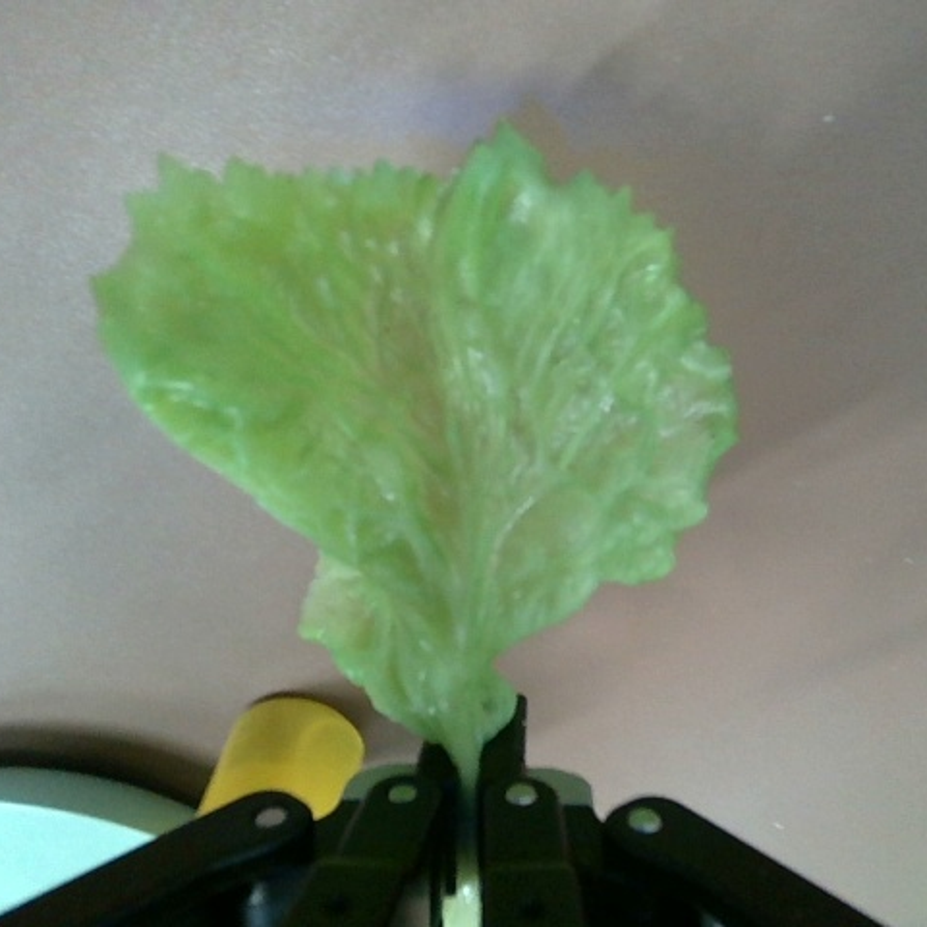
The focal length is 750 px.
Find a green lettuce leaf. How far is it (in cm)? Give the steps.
Position in the image: (433, 445)
Opposite edges: (208, 172), (642, 581)
Apparent size = sqrt((642 - 208)**2 + (581 - 172)**2) = 596 px
Physical size ~ 11.1 cm
Depth = focal length * physical size / apparent size = 750 * 11.1 / 596 = 14.0 cm
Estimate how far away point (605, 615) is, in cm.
23.9
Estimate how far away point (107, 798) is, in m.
0.271
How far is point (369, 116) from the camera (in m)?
0.155
